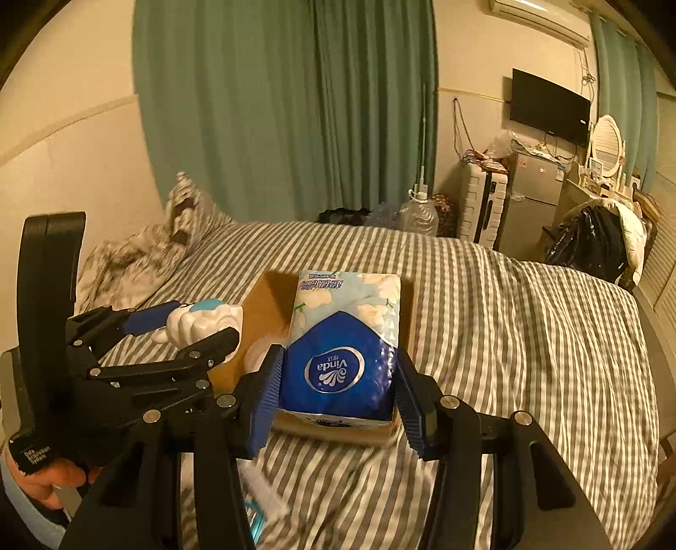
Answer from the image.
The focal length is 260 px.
- I'm trying to figure out how much farther back the box at (258, 305) is than the surface at (282, 380). Any idea? Answer in a sentence.
- Taking the surface at (282, 380) as the reference, the box at (258, 305) is farther away by 25.9 cm.
- What's the extra depth of the surface at (410, 158) beyond the surface at (267, 283)? Answer in a sentence.
- The surface at (410, 158) sits deeper in the scene than the surface at (267, 283), by 153.0 cm.
- How far is the blue Vinda tissue pack at (342, 339) from me, looking through this camera? Answer in a sentence.
- In camera coordinates, the blue Vinda tissue pack at (342, 339) has a depth of 10.7 cm.
- What's the distance to the surface at (271, 299) from the camera position? Tell me briefly.
- The depth of the surface at (271, 299) is 39.6 cm.
- Range to the surface at (542, 199)? Tell me briefly.
- The depth of the surface at (542, 199) is 129.9 cm.
